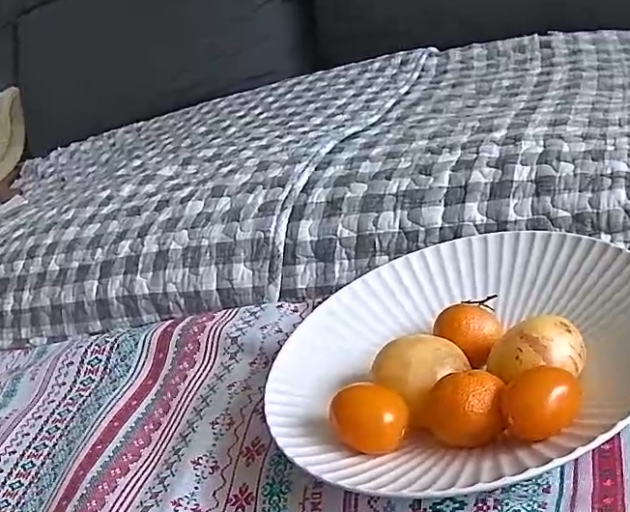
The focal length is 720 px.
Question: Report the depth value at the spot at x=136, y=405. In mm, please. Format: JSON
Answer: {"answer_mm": 477}

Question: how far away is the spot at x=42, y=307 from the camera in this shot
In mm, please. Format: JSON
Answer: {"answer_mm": 626}

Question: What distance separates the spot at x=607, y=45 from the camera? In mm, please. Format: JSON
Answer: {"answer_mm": 748}

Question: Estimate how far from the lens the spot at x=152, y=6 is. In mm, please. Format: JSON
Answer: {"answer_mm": 1107}

